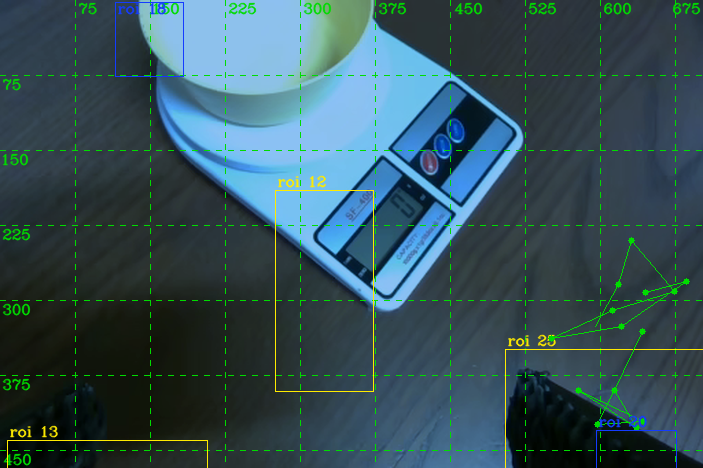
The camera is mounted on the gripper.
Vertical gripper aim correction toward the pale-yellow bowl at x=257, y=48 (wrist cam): up
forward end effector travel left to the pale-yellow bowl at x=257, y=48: 8.6 in
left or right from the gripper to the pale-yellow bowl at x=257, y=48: left
